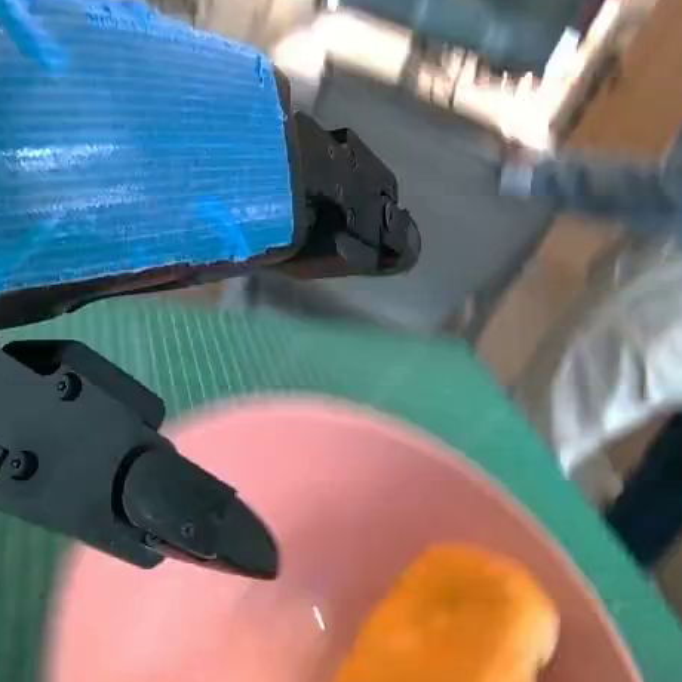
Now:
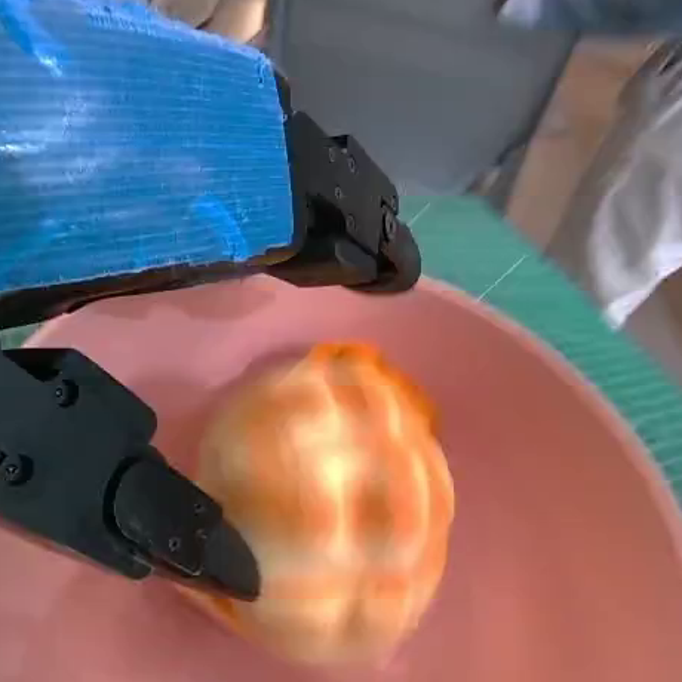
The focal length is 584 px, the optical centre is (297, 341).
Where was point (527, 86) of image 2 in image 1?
[510, 241]
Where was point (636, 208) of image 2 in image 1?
[596, 366]
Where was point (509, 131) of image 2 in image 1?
[489, 276]
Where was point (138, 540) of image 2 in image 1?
on the gripper
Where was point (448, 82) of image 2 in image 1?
[441, 224]
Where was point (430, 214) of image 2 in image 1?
[426, 355]
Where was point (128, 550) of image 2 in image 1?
on the gripper
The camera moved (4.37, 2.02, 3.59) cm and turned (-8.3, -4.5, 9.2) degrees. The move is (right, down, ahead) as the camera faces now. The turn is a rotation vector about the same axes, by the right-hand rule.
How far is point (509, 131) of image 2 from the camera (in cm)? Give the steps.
Same point in image 1: (489, 276)
Lens distortion: small
Without the rotation = (489, 276) rotated by (8.3, 4.5, -9.2) degrees = (527, 149)
Disparity in x = 527 − 509 = 18 px
Pixels from centre = 527 − 297 = 230 px
Depth = (focal length × move right − pixels from centre × move ahead) / disparity = (584 × 4.37 − 230 × 3.59) / 18 = (2552.08 − 825.7) / 18 = 1726.38 / 18 = 95.9 cm
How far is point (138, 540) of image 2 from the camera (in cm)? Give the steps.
Same point in image 1: it moves with the camera, so can't triangulate
Depth ≈ 8.7 cm
